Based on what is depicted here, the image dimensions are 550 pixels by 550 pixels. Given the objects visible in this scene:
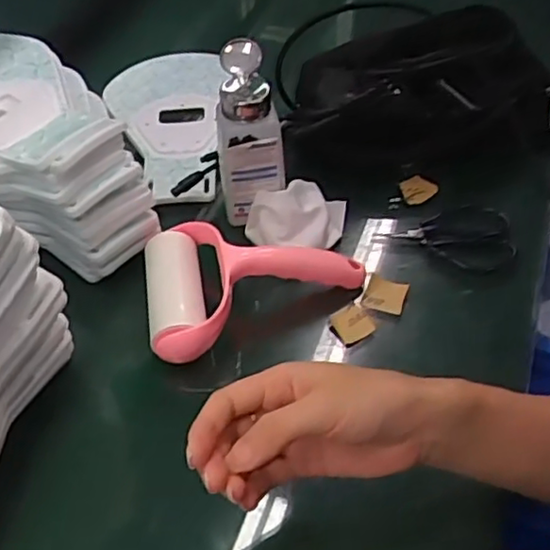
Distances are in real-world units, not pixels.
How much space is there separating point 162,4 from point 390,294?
1.184 meters

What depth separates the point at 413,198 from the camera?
613 mm

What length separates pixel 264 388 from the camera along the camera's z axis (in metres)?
0.345

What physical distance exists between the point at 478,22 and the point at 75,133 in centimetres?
39.8

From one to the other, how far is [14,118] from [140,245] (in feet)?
0.500

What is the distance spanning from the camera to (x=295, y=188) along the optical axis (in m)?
0.574

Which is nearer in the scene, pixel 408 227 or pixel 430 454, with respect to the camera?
pixel 430 454

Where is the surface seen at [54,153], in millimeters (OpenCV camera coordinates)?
(-159, -87, 469)

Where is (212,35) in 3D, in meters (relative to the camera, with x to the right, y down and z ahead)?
(-0.163, -0.627, 1.710)

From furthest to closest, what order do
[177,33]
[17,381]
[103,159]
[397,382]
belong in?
[177,33]
[103,159]
[17,381]
[397,382]

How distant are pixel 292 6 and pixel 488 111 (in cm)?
108.8

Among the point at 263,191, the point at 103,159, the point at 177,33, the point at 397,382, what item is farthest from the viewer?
the point at 177,33

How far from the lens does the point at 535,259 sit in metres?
0.555

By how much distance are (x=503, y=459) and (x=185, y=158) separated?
425 mm

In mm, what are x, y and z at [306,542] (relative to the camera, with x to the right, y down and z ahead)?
(23, 201, 490)

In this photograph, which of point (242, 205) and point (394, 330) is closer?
point (394, 330)

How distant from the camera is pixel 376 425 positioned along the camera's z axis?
329 mm

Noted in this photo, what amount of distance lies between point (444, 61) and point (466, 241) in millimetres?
176

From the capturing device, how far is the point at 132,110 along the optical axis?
0.714 metres

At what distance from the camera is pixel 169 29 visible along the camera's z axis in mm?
1606

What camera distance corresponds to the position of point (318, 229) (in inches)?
22.25

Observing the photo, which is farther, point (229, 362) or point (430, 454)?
point (229, 362)

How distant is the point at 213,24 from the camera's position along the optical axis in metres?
1.660
